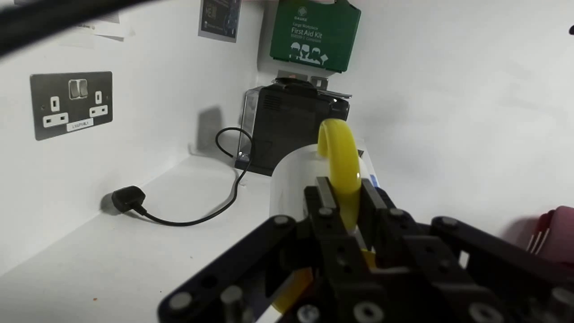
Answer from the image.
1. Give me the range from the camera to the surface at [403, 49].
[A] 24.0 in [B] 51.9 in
[B]
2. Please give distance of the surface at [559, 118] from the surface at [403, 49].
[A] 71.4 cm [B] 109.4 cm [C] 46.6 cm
[A]
